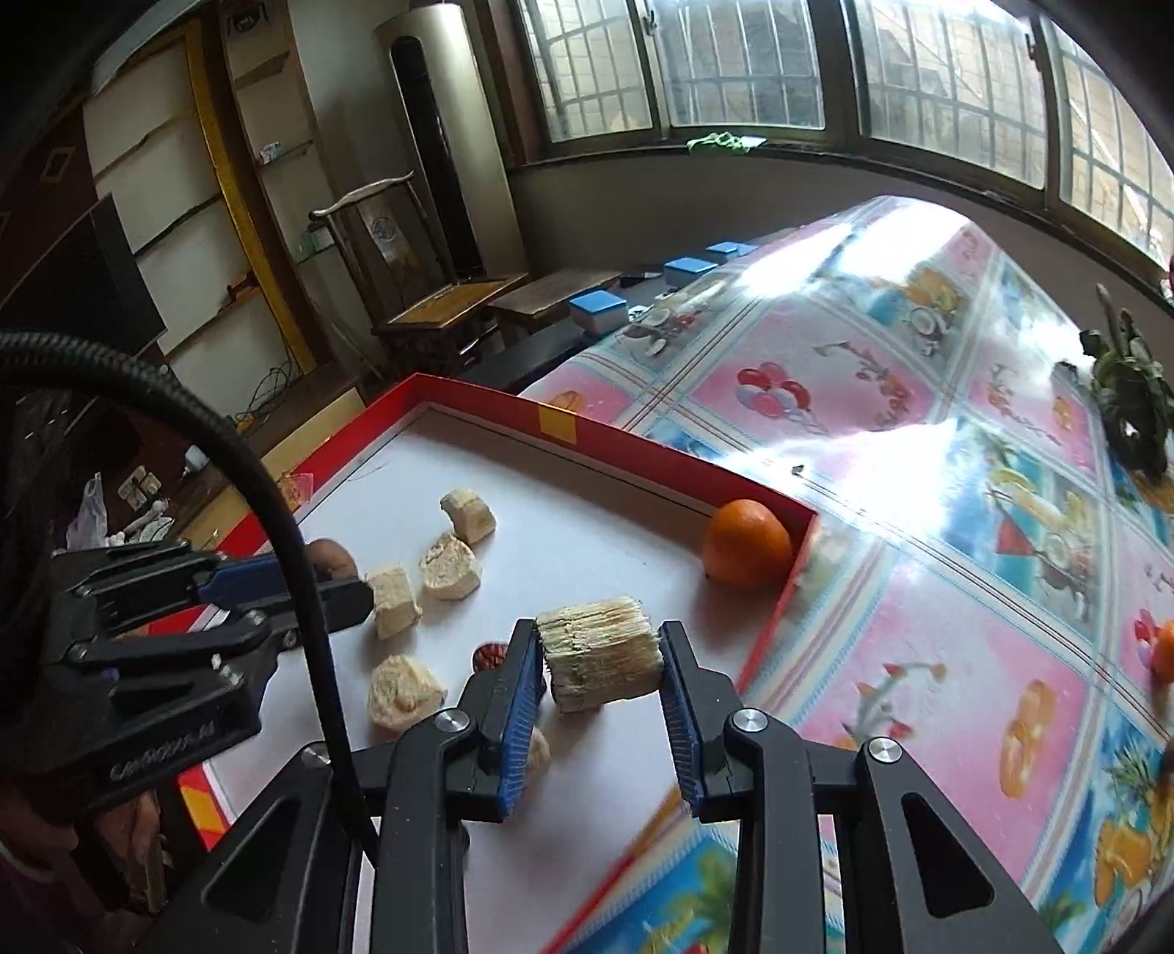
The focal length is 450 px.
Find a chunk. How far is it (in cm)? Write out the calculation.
Pixel: (601, 647)
Endpoints: (547, 664), (657, 640)
Apparent span = sqrt((657 - 547)^2 + (664 - 640)^2) = 113 px
True span: about 2.8 cm
Depth = focal length * true span / apparent span = 450 * 2.8 / 113 = 11.2 cm
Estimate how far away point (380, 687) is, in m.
0.148
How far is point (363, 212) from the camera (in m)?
1.133
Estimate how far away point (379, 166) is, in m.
1.241
